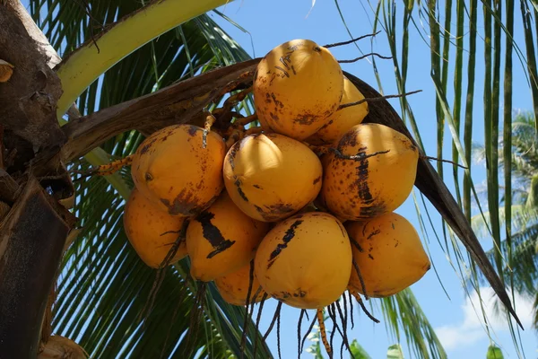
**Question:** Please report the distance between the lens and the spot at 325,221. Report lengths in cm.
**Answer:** 224.5 cm.

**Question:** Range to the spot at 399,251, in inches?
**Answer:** 91.3 in.

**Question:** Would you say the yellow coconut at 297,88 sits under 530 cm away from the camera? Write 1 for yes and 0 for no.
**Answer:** 1

